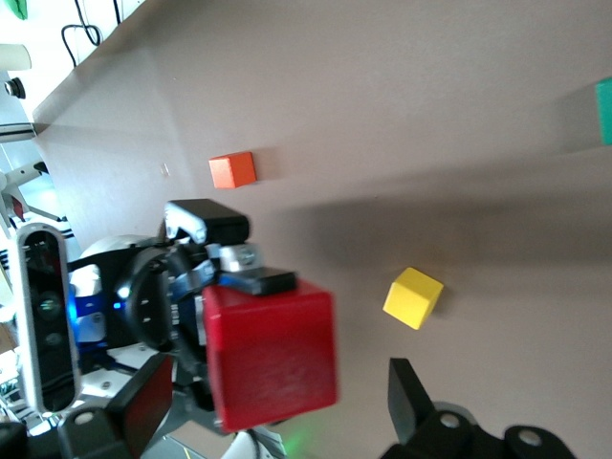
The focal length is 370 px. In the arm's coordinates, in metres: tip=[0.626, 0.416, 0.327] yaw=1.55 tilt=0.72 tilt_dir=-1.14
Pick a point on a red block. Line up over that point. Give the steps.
Red block: pixel (271, 348)
Spot straight below the gripper: (293, 357)
Offset right in the image ≈ -0.008 m
Offset up in the image ≈ 0.005 m
Image right, in the arm's axes = (cos(yaw), sin(yaw)) = (cos(1.55), sin(1.55)) = (0.021, 1.000)
Image up, in the arm's axes = (-sin(yaw), cos(yaw)) = (-1.000, 0.021)
Move = offset right · image right + offset up · image up = -0.008 · (0.021, 1.000) + 0.005 · (-1.000, 0.021) = (-0.005, -0.008) m
New position = tip + move = (0.626, 0.416) + (-0.005, -0.008) = (0.621, 0.408) m
Distance to move = √((-0.005)² + (-0.008)²) = 0.009 m
Already lined up (within 0.02 m)? 0.009 < 0.02, so yes
